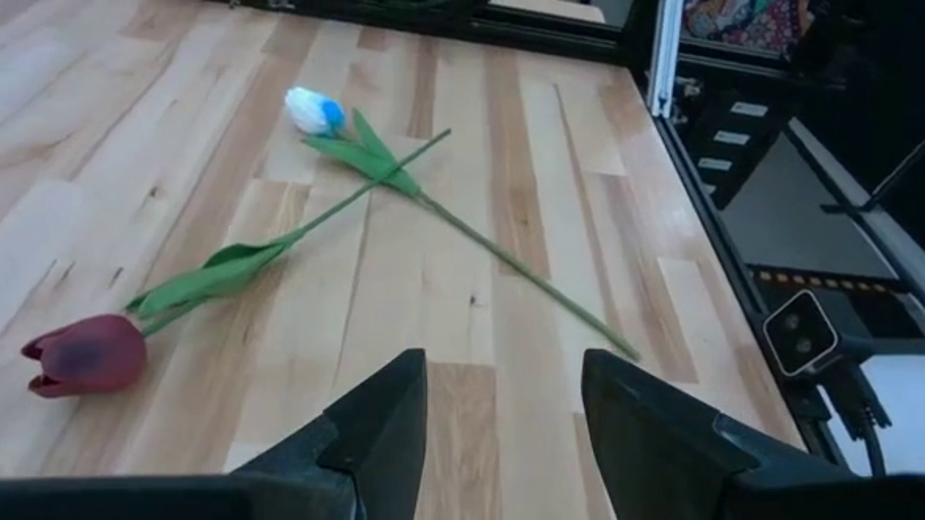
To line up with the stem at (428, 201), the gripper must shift left.
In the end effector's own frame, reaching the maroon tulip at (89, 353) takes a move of 17.8 centimetres to the left, 5.1 centimetres down and 10.7 centimetres forward.
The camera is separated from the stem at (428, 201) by 38.6 centimetres.
